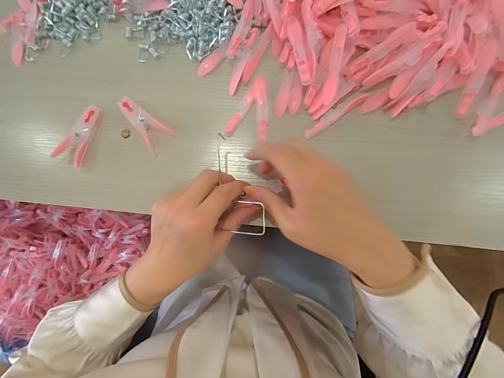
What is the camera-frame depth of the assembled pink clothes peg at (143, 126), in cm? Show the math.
Edge pixels: (118, 104), (153, 147)
Real size parallel to the image plane ≈ 6.6 cm
Size in the image = √((153 - 118)² + (147 - 104)²) = 55 px
Focal length ≈ 260 px
Distance = focal length · real size / size in the image = 260 · 6.6 / 55 = 31.2 cm
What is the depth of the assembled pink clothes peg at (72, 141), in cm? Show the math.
Edge pixels: (98, 107), (73, 165)
Real size parallel to the image plane ≈ 7.7 cm
Size in the image = √((98 - 73)² + (165 - 107)²) = 63 px
Distance = focal length · real size / size in the image = 260 · 7.7 / 63 = 31.8 cm
